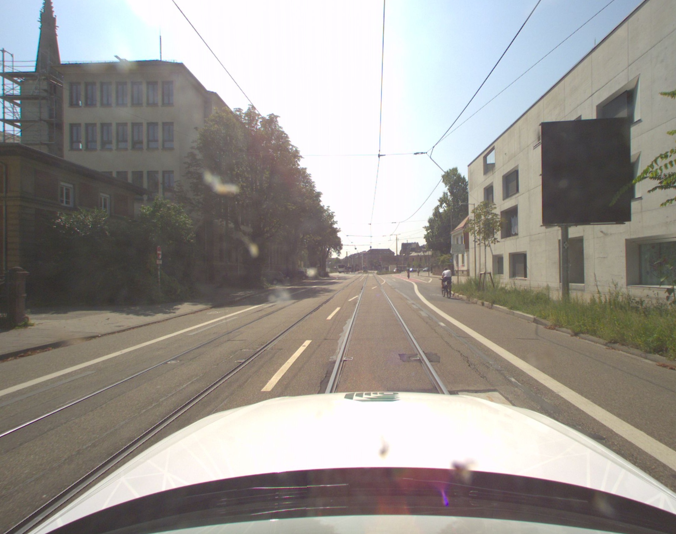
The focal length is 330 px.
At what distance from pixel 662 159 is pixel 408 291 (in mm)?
16490

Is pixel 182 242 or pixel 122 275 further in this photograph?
pixel 182 242

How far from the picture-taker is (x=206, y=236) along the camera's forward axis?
34.4 metres

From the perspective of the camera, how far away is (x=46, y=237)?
17760mm

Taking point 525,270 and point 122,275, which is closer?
point 122,275

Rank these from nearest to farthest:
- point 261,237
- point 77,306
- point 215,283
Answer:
point 77,306 → point 261,237 → point 215,283

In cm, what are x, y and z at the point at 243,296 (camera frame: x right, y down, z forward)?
(-571, 183, 2112)

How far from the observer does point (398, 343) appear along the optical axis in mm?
6661

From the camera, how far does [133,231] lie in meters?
17.4

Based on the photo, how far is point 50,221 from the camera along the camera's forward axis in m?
17.4

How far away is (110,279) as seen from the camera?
1690 cm

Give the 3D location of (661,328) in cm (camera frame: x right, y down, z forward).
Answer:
(546, 103, 510)

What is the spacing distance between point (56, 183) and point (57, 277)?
5533 mm

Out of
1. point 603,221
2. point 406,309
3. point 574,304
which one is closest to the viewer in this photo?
point 574,304

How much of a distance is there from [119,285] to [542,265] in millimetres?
24795

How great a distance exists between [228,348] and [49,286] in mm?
15425

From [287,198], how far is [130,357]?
24701mm

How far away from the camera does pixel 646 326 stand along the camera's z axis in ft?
19.9

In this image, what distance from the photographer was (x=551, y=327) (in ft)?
27.2

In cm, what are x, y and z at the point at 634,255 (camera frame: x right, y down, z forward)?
(1337, -50, 1371)

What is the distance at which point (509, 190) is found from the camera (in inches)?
1069

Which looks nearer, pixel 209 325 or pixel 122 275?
pixel 209 325

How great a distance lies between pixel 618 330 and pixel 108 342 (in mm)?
11616
